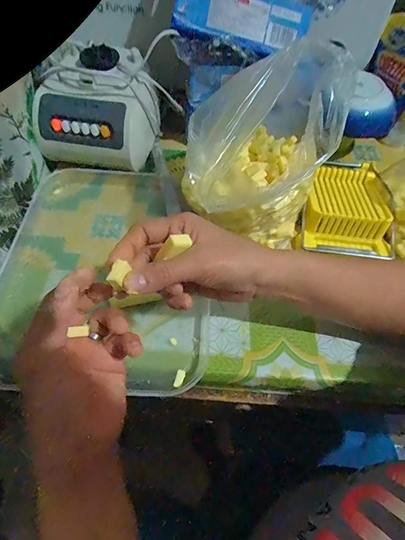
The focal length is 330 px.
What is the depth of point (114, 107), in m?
0.418
